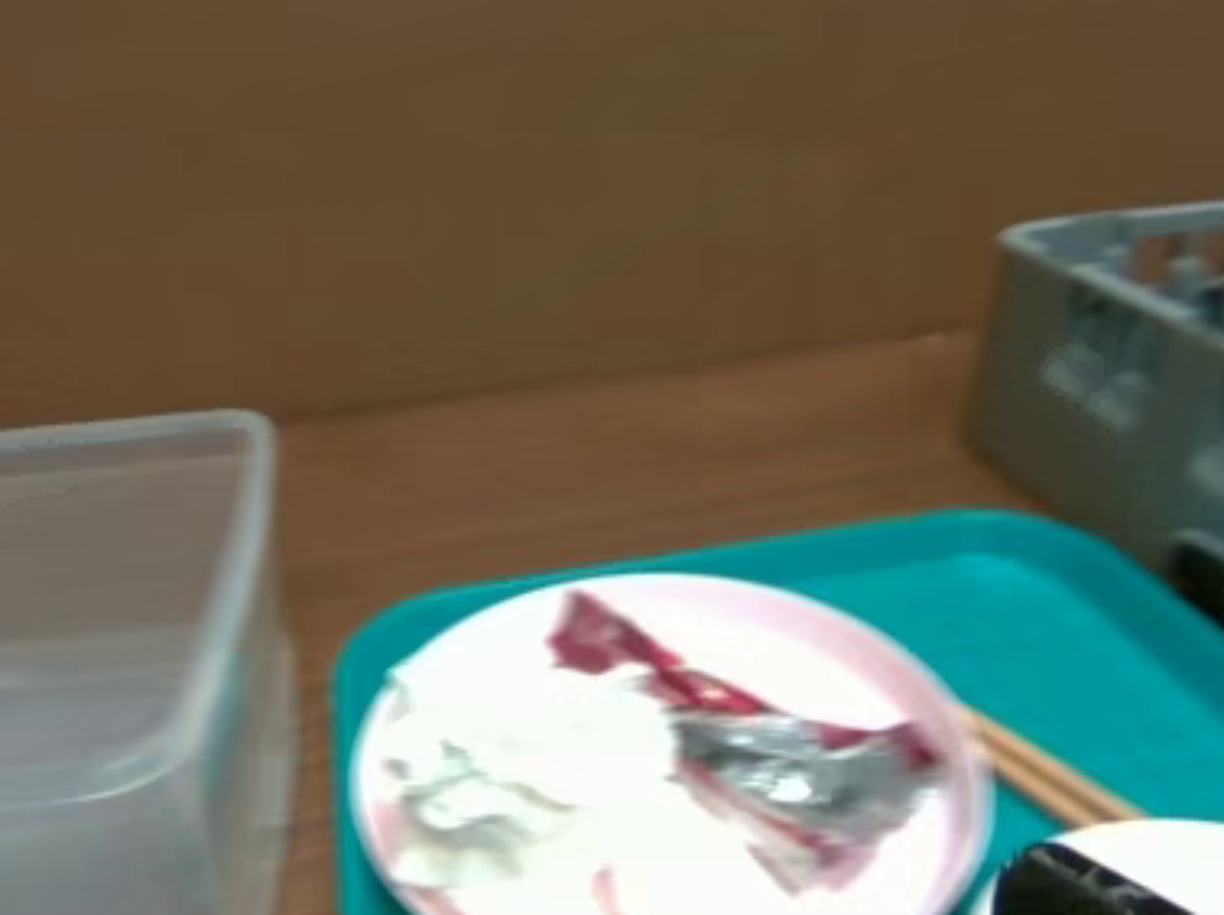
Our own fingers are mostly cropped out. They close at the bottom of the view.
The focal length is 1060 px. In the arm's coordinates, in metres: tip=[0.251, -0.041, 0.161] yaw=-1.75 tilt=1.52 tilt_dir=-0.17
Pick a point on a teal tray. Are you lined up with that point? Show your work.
Teal tray: pixel (1053, 634)
Spot straight below the gripper: below the image
Error right in the image ≈ 0.198 m
Error up in the image ≈ 0.254 m
Image right, in the arm's axes = (cos(yaw), sin(yaw)) = (cos(-1.75), sin(-1.75)) = (-0.178, -0.984)
Image up, in the arm's axes = (-sin(yaw), cos(yaw)) = (0.984, -0.178)
Move = error right · image right + error up · image up = 0.198 · (-0.178, -0.984) + 0.254 · (0.984, -0.178) = (0.215, -0.240) m
Goal = tip + move = (0.251, -0.041) + (0.215, -0.240) = (0.466, -0.281) m
Length of the move = √(0.215² + (-0.240)²) = 0.322 m
Lined up (within 0.02 m)? 0.322 ≥ 0.02, so no
